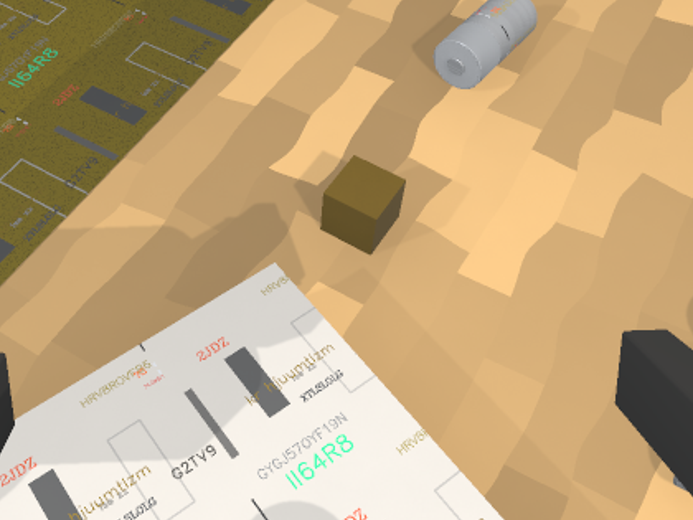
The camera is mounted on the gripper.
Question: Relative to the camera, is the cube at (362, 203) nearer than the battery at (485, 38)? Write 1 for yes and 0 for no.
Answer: 1

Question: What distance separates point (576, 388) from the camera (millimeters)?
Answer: It's 322 millimeters away.

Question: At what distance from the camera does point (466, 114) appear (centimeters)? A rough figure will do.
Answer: Close to 40 centimeters.

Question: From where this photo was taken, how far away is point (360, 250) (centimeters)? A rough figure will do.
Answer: About 35 centimeters.

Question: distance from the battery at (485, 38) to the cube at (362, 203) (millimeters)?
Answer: 114 millimeters

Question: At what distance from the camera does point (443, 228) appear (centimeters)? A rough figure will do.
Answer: About 36 centimeters from the camera.

